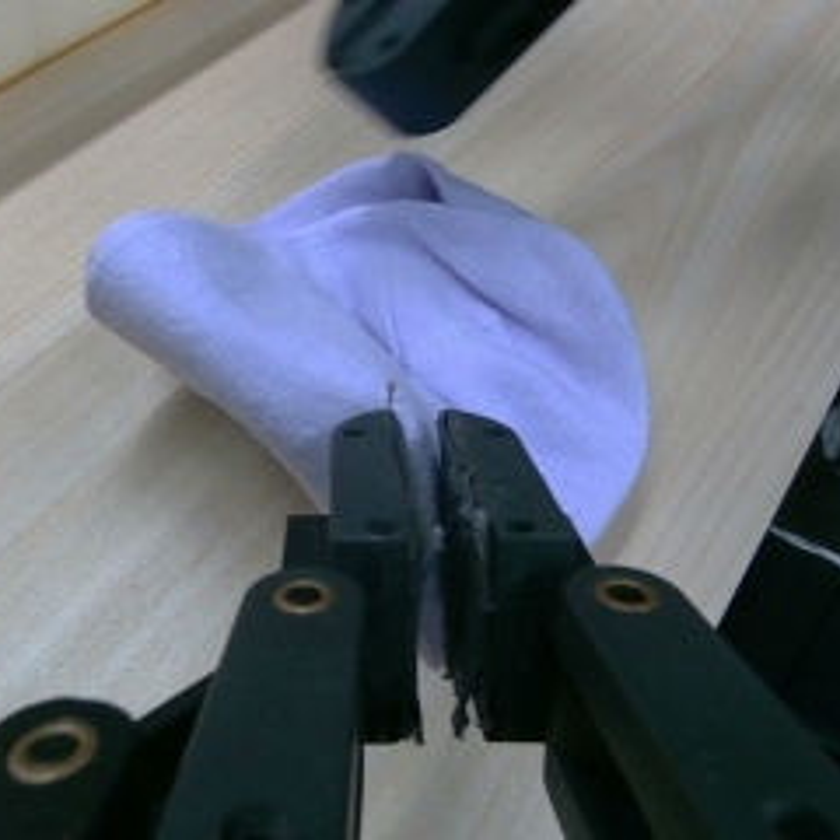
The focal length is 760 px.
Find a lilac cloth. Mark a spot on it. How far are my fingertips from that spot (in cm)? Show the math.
Where the fingertips would meet: pixel (421, 470), depth ~ 11.4 cm
Lilac cloth: pixel (400, 299), depth ~ 13.5 cm
Forward = object depth - fingertip depth = 13.5 - 11.4 = 2.1 cm
Right of the fingertips ~ -0.2 cm
Down from the fingertips ~ -2.9 cm
Total distance = sqrt(forward**2 + right**2 + down**2) = sqrt(2.1**2 + (-0.2)**2 + (-2.9)**2) = 3.6 cm
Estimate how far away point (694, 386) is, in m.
0.170
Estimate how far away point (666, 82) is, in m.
0.229
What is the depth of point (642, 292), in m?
0.183
